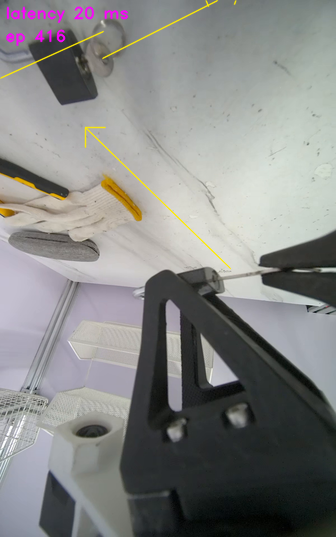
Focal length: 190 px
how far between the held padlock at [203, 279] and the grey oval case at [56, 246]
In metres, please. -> 0.323
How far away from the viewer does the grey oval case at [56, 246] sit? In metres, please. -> 0.343
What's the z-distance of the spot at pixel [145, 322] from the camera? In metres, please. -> 0.090
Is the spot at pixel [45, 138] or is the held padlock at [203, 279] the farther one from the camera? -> spot at pixel [45, 138]
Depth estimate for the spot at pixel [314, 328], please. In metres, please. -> 0.527
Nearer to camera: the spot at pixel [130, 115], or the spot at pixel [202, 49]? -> spot at pixel [202, 49]
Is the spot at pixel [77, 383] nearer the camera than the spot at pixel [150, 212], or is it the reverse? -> spot at pixel [150, 212]
